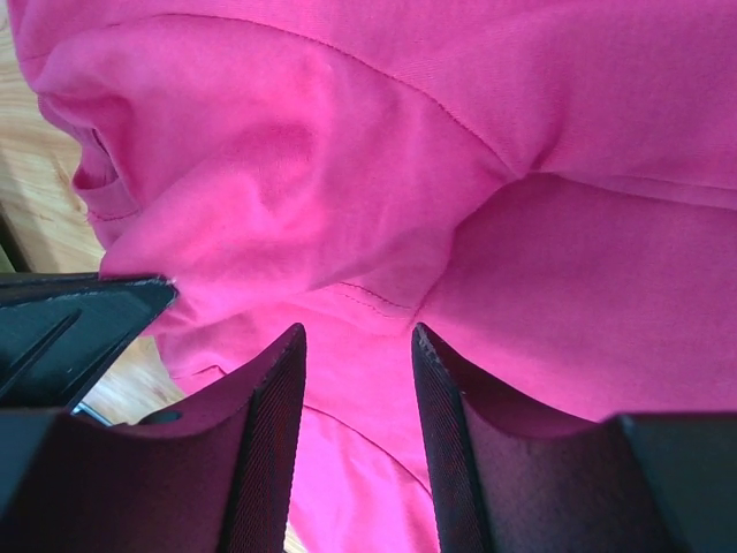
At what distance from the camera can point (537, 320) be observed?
0.136m

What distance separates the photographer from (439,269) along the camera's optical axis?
14.1 cm

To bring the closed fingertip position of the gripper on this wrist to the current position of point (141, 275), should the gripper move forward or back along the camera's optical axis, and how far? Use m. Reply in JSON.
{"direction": "forward", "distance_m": 0.037}

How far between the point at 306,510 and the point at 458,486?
25.1 centimetres

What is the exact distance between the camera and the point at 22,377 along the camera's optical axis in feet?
0.567

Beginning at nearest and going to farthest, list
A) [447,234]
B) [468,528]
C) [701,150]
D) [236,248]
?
[468,528], [701,150], [447,234], [236,248]

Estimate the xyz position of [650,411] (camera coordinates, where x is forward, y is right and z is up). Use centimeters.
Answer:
(12.9, 8.4, -4.0)

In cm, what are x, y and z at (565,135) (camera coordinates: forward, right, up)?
(10.4, 4.8, 3.3)

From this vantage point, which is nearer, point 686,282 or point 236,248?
point 686,282

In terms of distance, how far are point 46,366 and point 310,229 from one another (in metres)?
0.124

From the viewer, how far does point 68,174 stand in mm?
268

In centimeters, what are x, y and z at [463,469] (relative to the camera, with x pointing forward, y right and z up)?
(7.4, 1.7, -3.3)

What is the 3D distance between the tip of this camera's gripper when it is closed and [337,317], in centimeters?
3.5

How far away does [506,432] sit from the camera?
0.059m

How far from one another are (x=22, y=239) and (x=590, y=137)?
42.7cm

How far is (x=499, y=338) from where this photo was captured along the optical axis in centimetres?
14.7

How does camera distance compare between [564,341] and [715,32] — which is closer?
[715,32]

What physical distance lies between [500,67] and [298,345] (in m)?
0.087

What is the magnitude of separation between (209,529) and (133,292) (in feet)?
0.472

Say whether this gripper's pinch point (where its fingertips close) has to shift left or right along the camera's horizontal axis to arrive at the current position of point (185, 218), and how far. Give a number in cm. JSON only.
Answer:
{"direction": "left", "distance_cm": 6.4}

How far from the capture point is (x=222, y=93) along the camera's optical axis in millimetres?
148

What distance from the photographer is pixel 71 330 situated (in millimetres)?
176

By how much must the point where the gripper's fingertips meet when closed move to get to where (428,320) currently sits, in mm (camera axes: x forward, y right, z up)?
(10, 24, 4)

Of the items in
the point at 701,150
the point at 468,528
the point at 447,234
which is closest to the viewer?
the point at 468,528

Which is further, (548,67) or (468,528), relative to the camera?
(548,67)

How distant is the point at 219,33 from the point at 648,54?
11.8 cm

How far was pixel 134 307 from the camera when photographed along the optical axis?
0.605 ft
